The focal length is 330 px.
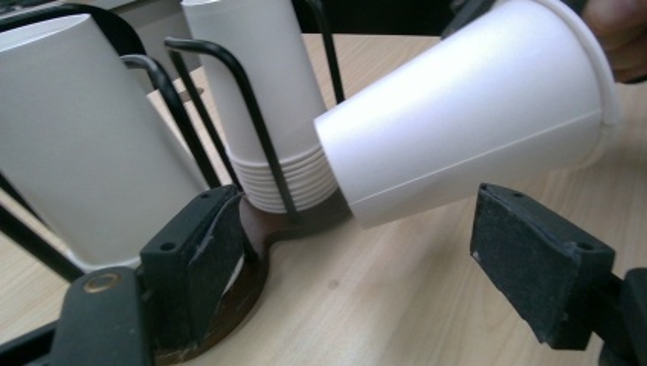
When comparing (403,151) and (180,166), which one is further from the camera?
(180,166)

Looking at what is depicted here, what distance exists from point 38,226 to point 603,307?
384 millimetres

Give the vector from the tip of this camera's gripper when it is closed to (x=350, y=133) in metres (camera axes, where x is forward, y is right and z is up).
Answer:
(0.011, 0.000, 0.026)

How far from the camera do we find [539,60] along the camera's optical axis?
0.107 metres

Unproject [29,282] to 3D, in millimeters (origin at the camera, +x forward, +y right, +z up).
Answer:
(241, -215, -73)

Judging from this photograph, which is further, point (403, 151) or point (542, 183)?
point (542, 183)

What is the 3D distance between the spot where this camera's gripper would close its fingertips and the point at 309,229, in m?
0.110

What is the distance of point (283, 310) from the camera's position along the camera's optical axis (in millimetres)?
187

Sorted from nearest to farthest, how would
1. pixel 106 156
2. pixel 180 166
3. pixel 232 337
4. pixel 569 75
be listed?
pixel 569 75
pixel 106 156
pixel 180 166
pixel 232 337

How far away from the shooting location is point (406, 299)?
0.178 meters

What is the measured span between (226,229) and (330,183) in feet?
0.475

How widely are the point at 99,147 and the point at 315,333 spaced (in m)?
0.131

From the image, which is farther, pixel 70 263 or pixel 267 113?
pixel 267 113

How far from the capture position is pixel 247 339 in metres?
0.177

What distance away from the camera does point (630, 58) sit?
153 mm

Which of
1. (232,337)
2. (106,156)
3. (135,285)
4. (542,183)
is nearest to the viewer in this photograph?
(135,285)

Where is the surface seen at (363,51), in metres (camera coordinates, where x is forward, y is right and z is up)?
(0.474, 0.057, 0.190)

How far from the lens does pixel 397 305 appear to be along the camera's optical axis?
176mm

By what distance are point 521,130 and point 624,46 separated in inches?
3.46

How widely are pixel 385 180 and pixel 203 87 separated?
43.1 cm

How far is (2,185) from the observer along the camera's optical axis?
0.154 m

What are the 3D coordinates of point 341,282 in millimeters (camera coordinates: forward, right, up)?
(193, 10, -58)

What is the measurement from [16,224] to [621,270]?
0.870 ft

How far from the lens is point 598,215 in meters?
0.195

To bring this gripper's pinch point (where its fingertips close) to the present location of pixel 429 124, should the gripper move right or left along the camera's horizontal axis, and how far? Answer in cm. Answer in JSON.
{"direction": "right", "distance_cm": 2.7}

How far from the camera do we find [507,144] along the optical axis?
0.114 meters

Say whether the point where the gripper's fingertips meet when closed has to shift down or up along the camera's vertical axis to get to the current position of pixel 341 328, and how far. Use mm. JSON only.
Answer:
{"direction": "down", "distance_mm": 68}
